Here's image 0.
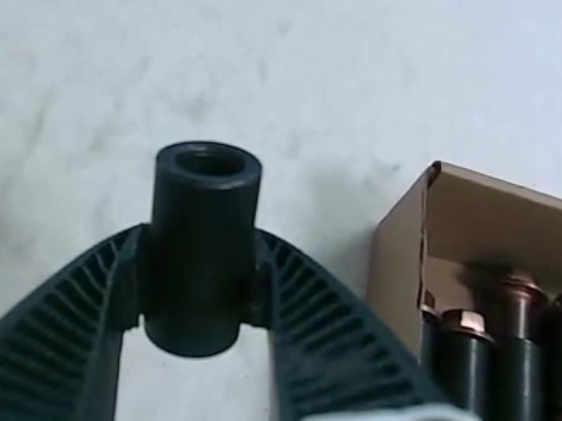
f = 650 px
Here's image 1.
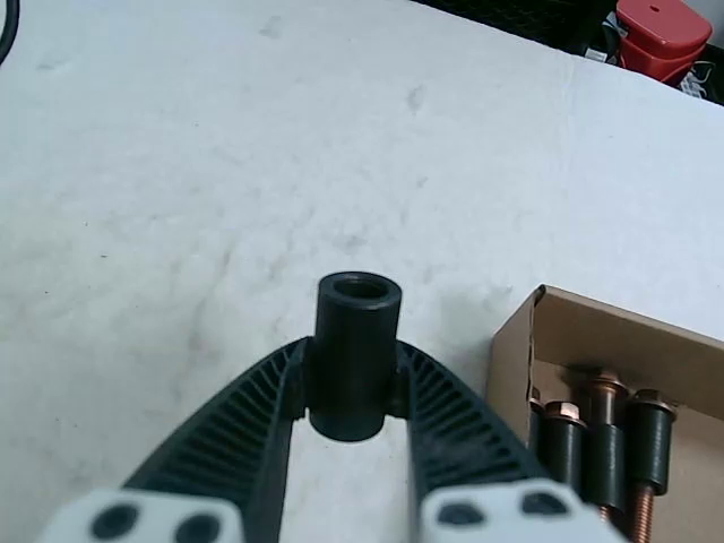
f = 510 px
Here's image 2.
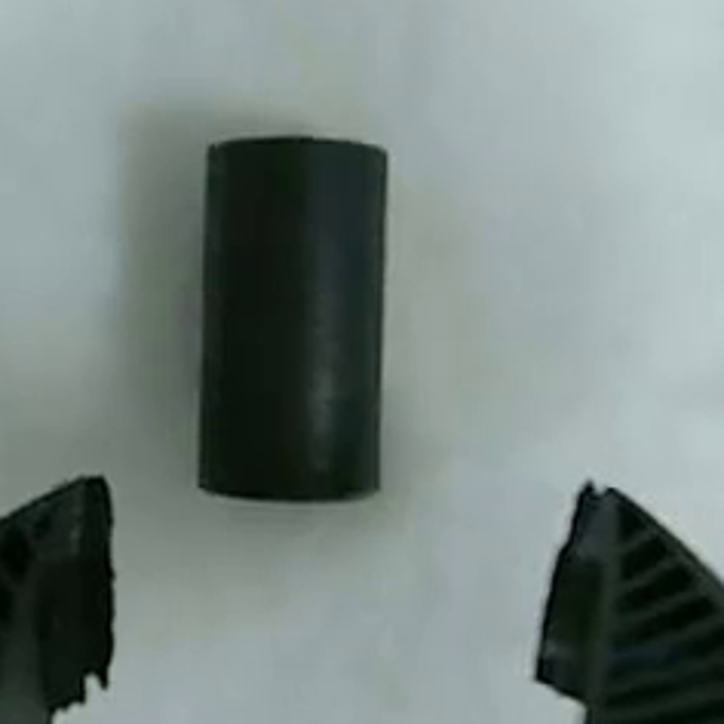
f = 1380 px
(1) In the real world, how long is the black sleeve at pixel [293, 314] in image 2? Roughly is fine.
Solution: ~0.04 m
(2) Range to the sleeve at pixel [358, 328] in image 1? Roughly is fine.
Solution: ~0.11 m
